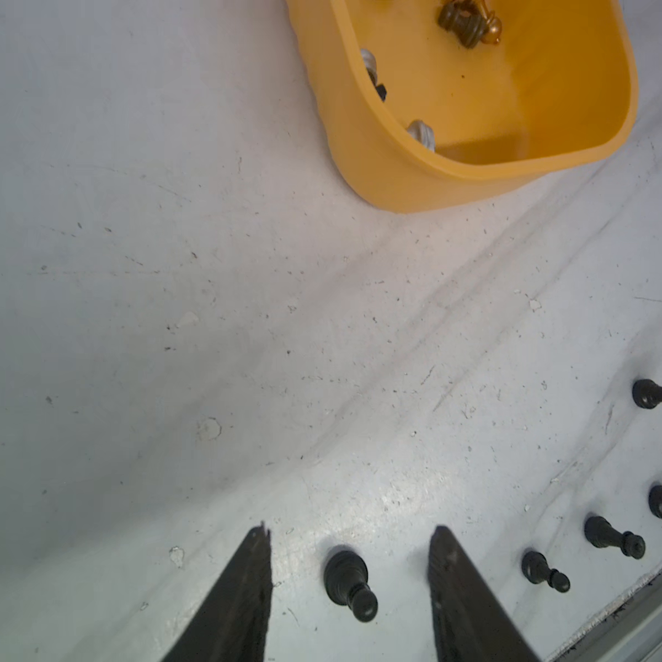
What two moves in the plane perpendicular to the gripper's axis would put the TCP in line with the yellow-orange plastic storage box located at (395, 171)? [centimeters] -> right 2.4, up 7.3
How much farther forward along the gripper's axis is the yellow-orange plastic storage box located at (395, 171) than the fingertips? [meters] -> 0.106
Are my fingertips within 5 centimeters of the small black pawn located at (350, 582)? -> Nope.
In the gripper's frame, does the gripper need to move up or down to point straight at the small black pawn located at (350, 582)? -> down
